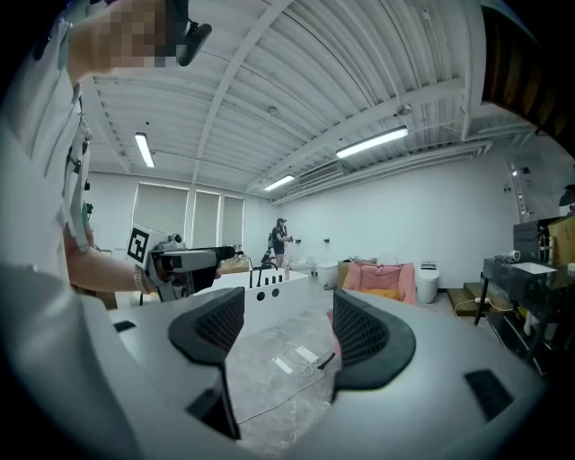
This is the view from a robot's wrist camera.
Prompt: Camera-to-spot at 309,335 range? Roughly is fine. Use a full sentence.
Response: The spot at 309,335 appears at a camera distance of 1.3 m.

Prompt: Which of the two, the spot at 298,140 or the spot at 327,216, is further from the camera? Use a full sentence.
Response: Of the spot at 298,140 and the spot at 327,216, the more distant from the viewpoint is the spot at 327,216.

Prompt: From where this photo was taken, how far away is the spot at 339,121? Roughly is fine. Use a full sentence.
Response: Seen from the camera, the spot at 339,121 lies at a depth of 1.8 m.

